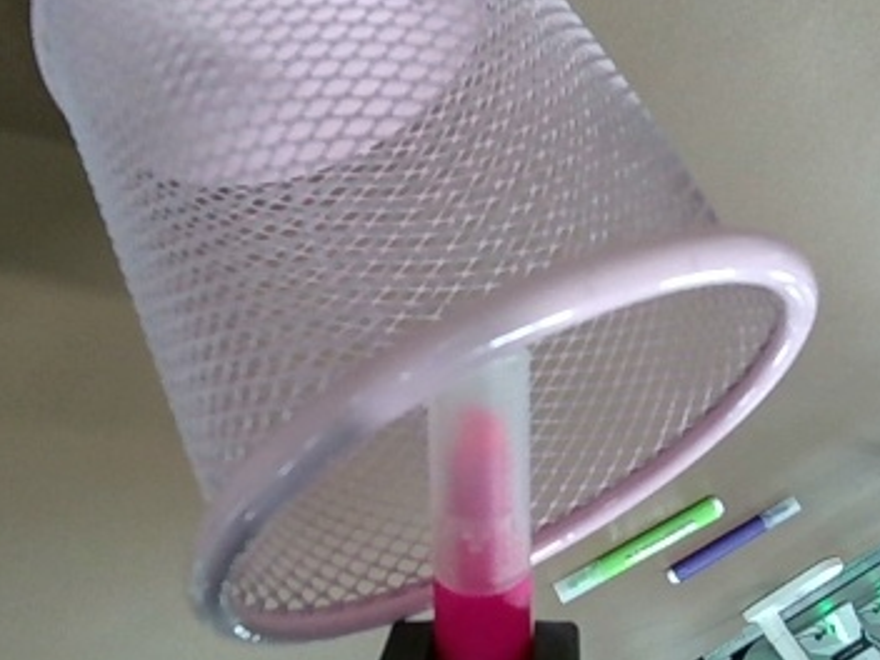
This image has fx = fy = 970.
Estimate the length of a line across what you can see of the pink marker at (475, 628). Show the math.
True size ≈ 1.3 cm
Opposite edges: (435, 629), (530, 627)
Apparent size = sqrt((530 - 435)^2 + (629 - 627)^2) = 95 px
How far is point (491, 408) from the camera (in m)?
0.118
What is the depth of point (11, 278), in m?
0.193
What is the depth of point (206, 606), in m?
0.113
